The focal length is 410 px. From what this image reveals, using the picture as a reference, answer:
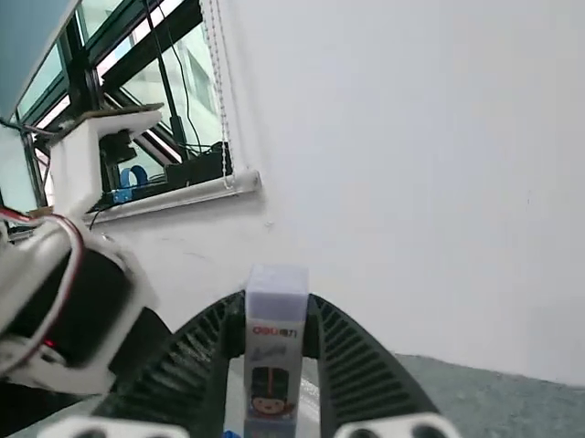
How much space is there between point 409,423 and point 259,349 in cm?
5.6

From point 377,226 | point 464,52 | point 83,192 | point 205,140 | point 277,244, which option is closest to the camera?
point 83,192

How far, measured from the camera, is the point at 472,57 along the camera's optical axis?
413 mm

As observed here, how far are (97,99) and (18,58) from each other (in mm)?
316

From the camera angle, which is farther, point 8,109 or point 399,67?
point 8,109

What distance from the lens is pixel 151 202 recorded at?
0.807 m

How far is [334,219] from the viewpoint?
0.558 metres

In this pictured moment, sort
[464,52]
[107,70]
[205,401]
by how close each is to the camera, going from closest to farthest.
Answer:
[205,401] < [464,52] < [107,70]

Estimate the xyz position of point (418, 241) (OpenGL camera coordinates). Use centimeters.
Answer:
(13.4, -2.5, -47.6)

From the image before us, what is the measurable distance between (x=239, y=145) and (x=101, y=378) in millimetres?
572

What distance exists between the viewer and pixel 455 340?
46.0 cm

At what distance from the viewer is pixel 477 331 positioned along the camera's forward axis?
1.449ft

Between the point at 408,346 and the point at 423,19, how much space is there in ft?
1.227

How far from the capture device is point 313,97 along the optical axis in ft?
1.832

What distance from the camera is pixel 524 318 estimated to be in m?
0.408

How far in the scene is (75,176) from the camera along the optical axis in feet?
0.477

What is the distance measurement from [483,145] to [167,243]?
0.667 metres

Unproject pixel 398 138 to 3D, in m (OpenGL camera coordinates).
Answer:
(0.113, 0.094, -0.477)

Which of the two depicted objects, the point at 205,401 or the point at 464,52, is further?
the point at 464,52

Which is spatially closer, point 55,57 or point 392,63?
point 392,63

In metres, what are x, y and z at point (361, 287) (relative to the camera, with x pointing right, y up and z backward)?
(0.079, -0.090, -0.540)

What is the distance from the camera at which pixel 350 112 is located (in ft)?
1.704
